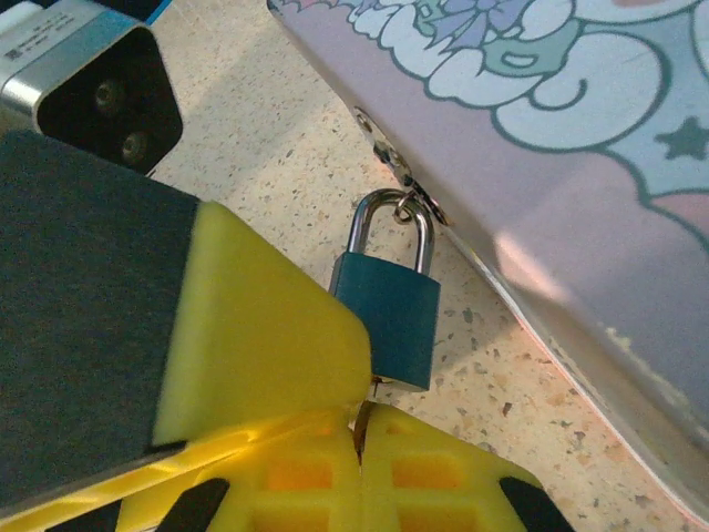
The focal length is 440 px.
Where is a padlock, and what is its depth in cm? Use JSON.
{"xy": [390, 296], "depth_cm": 8.9}
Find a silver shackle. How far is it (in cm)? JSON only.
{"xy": [384, 196], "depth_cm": 11.0}
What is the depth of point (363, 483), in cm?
6.3
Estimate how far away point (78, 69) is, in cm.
10.1
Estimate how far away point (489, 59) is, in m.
0.070
